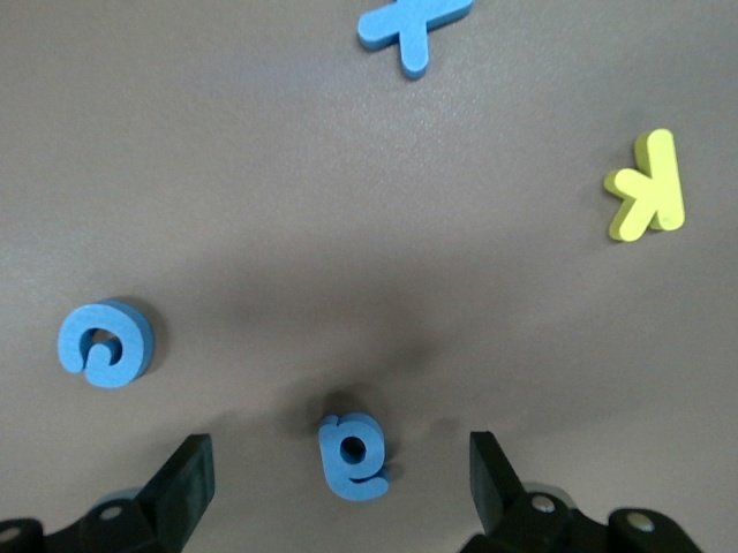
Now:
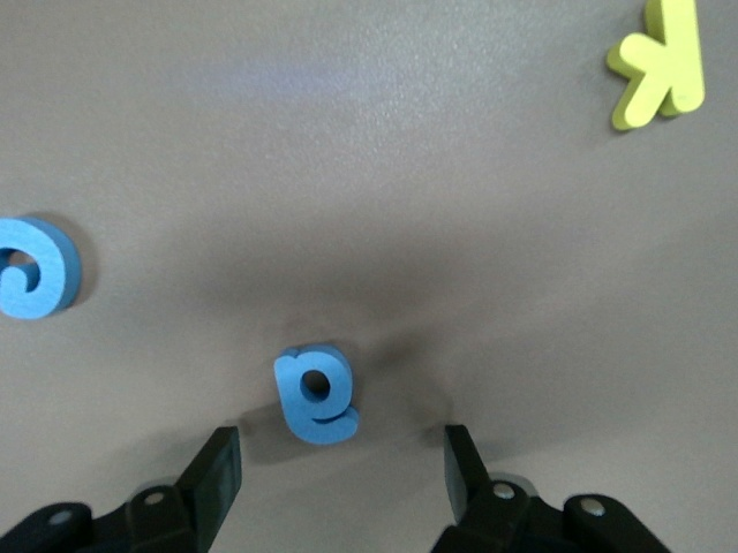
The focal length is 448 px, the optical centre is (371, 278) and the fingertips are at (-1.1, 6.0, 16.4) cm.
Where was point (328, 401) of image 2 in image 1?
[364, 462]
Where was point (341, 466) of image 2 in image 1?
[372, 518]
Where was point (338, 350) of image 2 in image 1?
[373, 418]
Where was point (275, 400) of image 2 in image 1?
[317, 463]
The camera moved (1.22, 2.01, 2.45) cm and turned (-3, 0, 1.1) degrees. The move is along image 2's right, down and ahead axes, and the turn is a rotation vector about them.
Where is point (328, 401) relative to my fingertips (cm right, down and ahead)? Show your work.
In image 1: (364, 462)
Lens distortion: small
With the camera's turn undone = (364, 462) rotated by (3, 0, -1.1) degrees = (367, 435)
Parallax in x = 367 - 328 = 39 px
Pixels from centre = 367 - 371 = -4 px
Depth = (focal length × move right - pixels from centre × move ahead) / parallax = (448 × 1.22 - (-4) × 2.45) / 39 = (546.56 - (-9.8)) / 39 = 556.36 / 39 = 14.3 cm
Right of the camera = (x - centre x) × depth / focal length = (328 - 371) × 14.3 / 448 = -1.4 cm
Down from the camera = (y - centre y) × depth / focal length = (401 - 278) × 14.3 / 448 = 3.9 cm
Offset = (right, down, depth) - fingertips = (-1.4, 3.9, 14.3) - (-1.1, 6.0, 16.4) = (-0.3, -2.1, -2.1) cm
Between the fingers? no
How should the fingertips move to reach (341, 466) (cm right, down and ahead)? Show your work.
In image 1: (372, 518)
Lens distortion: small
With the camera's turn undone = (372, 518) rotated by (3, 0, -1.1) degrees = (376, 489)
Parallax in x = 376 - 341 = 35 px
Pixels from centre = 376 - 371 = 5 px
Depth = (focal length × move right - pixels from centre × move ahead) / parallax = (448 × 1.22 - 5 × 2.45) / 35 = (546.56 - 12.25) / 35 = 534.31 / 35 = 15.3 cm
Right of the camera = (x - centre x) × depth / focal length = (341 - 371) × 15.3 / 448 = -1.0 cm
Down from the camera = (y - centre y) × depth / focal length = (466 - 278) × 15.3 / 448 = 6.4 cm
Offset = (right, down, depth) - fingertips = (-1.0, 6.4, 15.3) - (-1.1, 6.0, 16.4) = (0.1, 0.4, -1.1) cm
Between the fingers? yes
